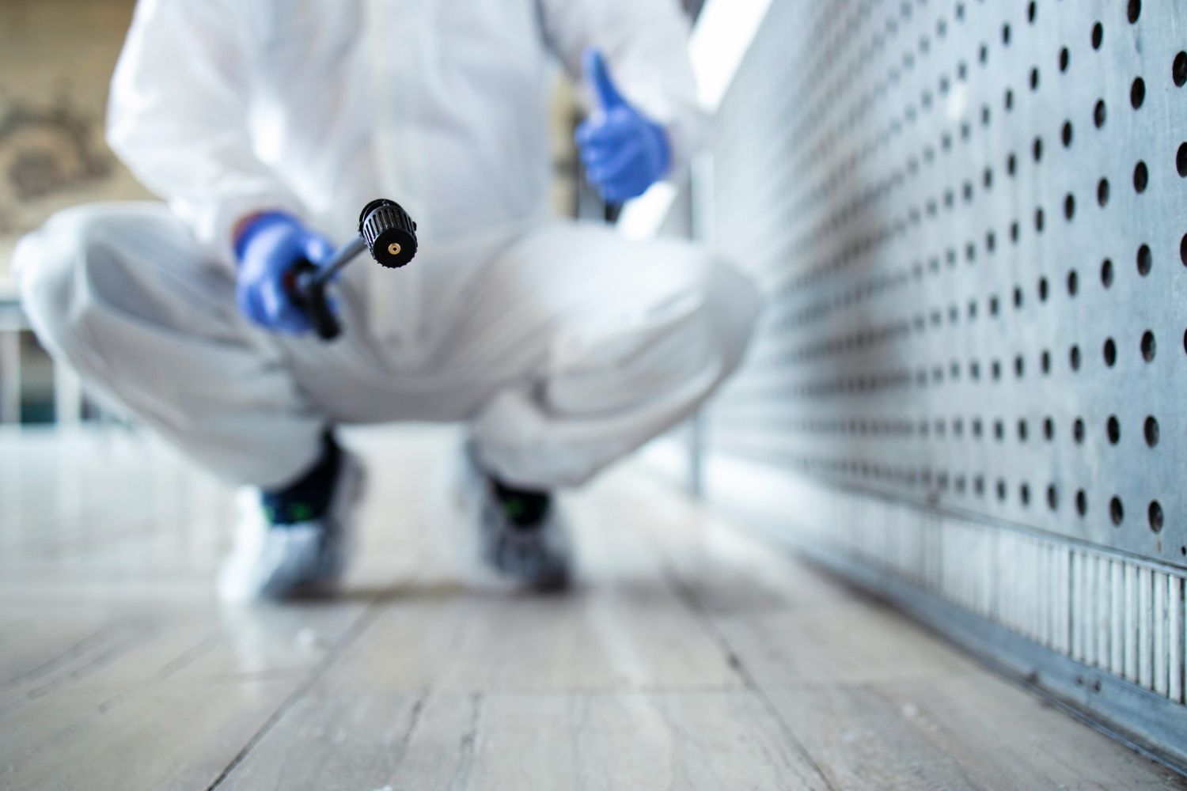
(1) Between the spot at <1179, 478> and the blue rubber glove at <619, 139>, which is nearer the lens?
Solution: spot at <1179, 478>
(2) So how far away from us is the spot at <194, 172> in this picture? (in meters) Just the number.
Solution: 0.982
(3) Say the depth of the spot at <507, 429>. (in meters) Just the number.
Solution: 1.103
